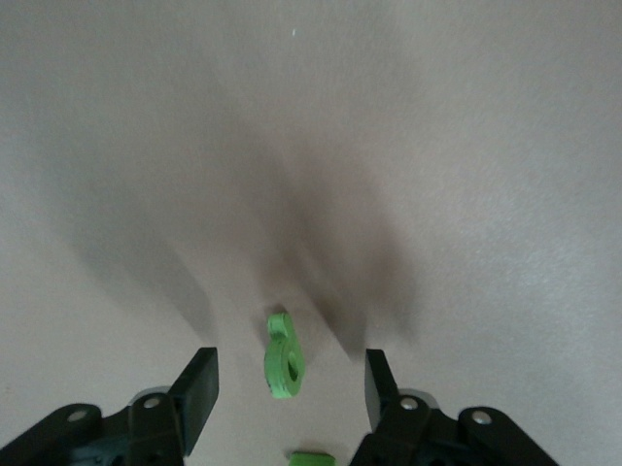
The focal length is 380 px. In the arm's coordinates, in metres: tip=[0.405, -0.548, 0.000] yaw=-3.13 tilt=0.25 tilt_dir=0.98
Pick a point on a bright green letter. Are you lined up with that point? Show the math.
Bright green letter: pixel (285, 357)
Going straight down, the gripper lands at: (290, 379)
Gap right in the picture ~ 0.000 m
Gap up in the picture ~ 0.015 m
Picture right, in the arm's axes = (cos(yaw), sin(yaw)) = (cos(-3.13), sin(-3.13)) = (-1.000, -0.012)
Picture up, in the arm's axes = (-sin(yaw), cos(yaw)) = (0.012, -1.000)
Move = gap right * picture right + gap up * picture up = 0.000 * (-1.000, -0.012) + 0.015 * (0.012, -1.000) = (0.000, -0.015) m
New position = tip + move = (0.405, -0.548) + (0.000, -0.015) = (0.405, -0.563) m
Distance to move = sqrt(0.000**2 + (-0.015)**2) = 0.015 m
Lined up (within 0.02 m)? 0.015 < 0.02, so yes
